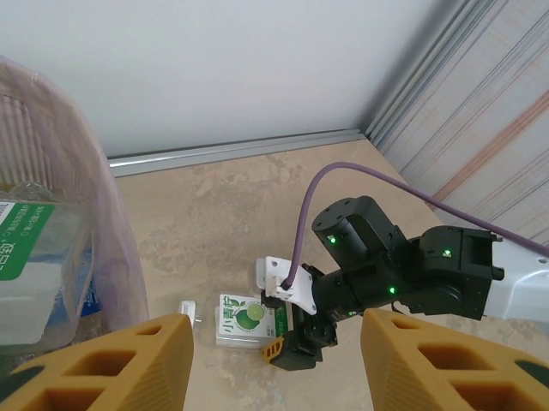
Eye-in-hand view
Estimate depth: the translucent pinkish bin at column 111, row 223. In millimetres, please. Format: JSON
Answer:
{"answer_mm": 164}
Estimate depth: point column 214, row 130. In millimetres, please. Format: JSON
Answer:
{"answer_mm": 725}
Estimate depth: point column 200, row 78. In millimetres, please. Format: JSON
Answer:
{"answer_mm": 599}
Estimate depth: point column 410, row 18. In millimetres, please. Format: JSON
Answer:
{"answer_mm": 754}
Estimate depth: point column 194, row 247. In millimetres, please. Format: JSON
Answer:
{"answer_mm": 514}
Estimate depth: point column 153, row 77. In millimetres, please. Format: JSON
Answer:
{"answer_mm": 551}
